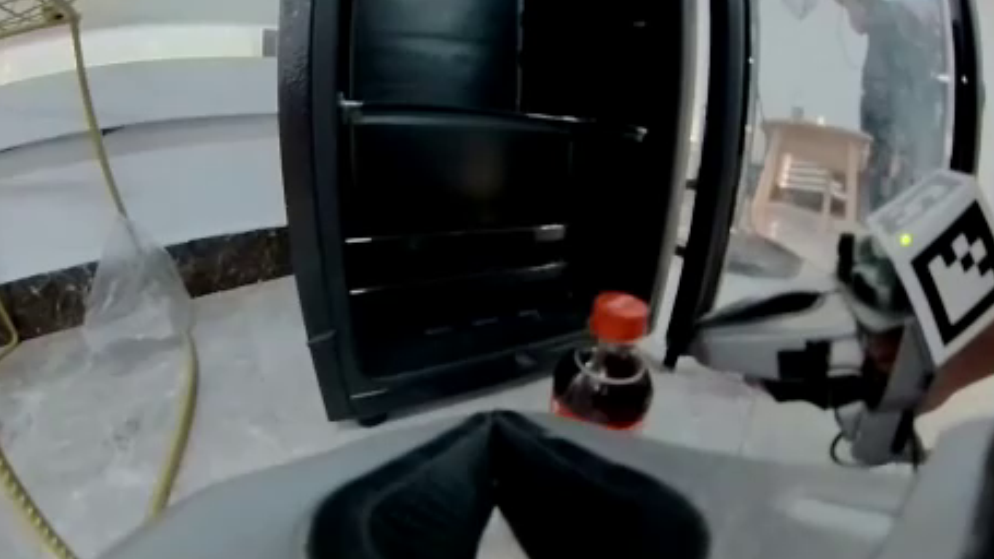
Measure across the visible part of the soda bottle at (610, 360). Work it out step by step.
Actual size ≈ 4.7 cm
Opposite edges: (560, 360), (645, 360)
Size in the image = 645 - 560 = 85 px
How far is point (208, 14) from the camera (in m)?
0.507
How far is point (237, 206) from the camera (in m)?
0.499
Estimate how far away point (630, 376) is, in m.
0.159
